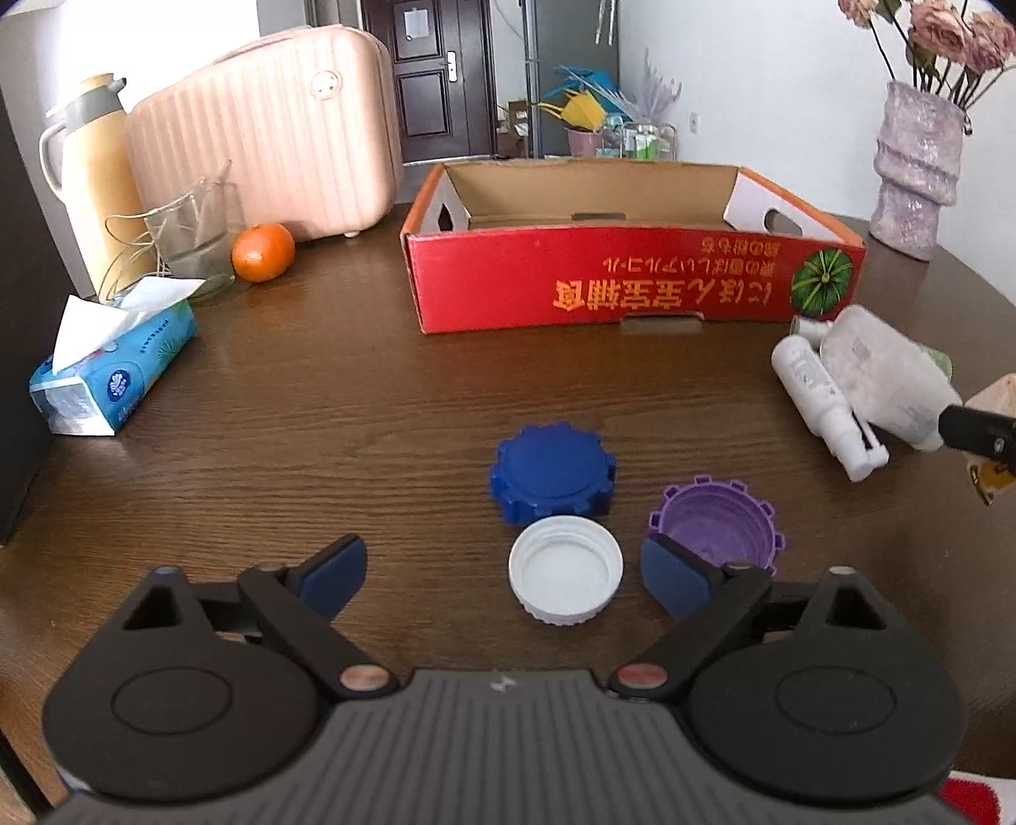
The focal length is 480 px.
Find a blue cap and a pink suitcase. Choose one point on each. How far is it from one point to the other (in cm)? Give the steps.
Blue cap: pixel (553, 473), depth ≈ 19.4 cm
Pink suitcase: pixel (267, 140), depth ≈ 37.0 cm
Gap in the image plane ≈ 39.9 cm
Depth gap = 37.0 - 19.4 = 17.6 cm
Distance = √(gap in the image plane² + depth gap²) = √(39.9² + 17.6²) = 43.6 cm
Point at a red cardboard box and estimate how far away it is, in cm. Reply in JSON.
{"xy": [635, 286], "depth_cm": 28.4}
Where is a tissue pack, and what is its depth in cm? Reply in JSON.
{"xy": [108, 375], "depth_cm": 24.1}
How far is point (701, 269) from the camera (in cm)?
27.4
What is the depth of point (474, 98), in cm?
375.2
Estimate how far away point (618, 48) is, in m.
2.160
